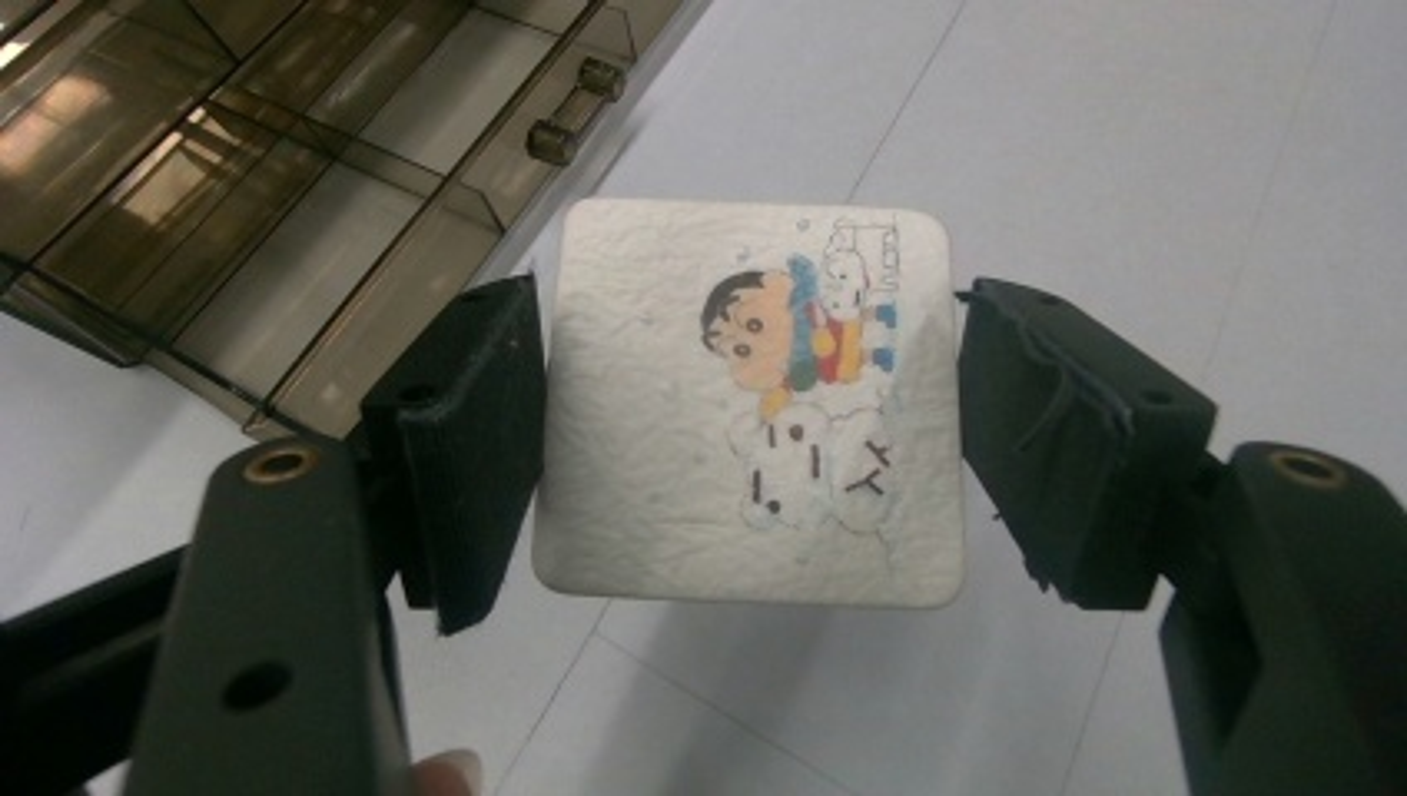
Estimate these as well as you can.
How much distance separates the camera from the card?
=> 9.4 cm
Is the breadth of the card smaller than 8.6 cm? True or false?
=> true
